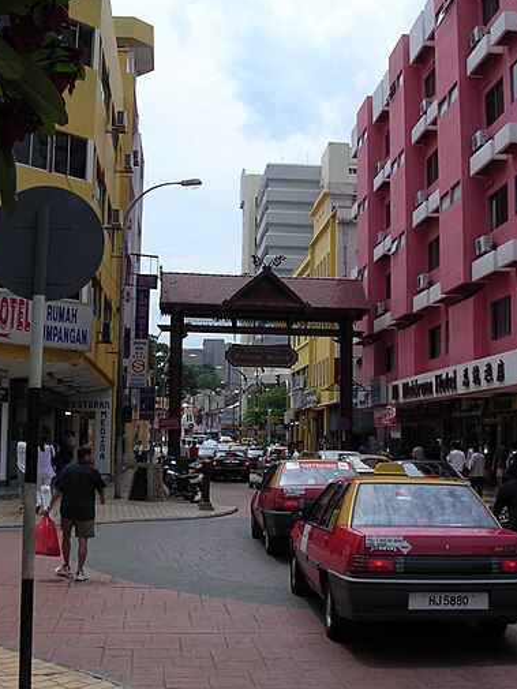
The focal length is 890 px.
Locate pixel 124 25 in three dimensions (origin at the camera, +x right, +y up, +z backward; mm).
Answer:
(-7711, 18418, -51132)

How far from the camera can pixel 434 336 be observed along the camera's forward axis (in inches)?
1550

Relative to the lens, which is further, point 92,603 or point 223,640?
point 92,603

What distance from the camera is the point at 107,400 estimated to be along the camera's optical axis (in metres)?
37.4

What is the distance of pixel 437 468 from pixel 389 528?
1303 centimetres

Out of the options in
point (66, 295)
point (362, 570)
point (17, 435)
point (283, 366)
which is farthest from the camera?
point (283, 366)

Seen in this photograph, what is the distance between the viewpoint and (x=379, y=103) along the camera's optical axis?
156 ft

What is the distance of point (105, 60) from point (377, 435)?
27259 millimetres

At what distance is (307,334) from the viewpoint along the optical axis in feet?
141

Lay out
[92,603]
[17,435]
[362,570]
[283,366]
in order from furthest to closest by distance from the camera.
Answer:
[283,366]
[17,435]
[92,603]
[362,570]

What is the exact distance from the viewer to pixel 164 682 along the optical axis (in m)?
6.68

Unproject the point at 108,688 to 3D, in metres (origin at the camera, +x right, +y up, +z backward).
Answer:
(-1.05, -2.41, -6.26)

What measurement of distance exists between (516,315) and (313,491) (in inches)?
710

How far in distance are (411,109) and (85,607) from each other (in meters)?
36.3

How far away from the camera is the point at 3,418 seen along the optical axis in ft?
87.0

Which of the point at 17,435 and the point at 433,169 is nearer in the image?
the point at 17,435

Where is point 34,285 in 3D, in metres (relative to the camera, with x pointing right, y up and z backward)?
(-1.21, 0.32, -4.81)

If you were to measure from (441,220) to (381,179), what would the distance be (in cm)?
1052

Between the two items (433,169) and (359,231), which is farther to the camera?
(359,231)

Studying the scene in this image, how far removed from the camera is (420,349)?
133ft

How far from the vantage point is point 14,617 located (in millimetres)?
8912

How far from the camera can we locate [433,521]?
8.07 meters

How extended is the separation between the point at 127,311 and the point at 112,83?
19702 mm
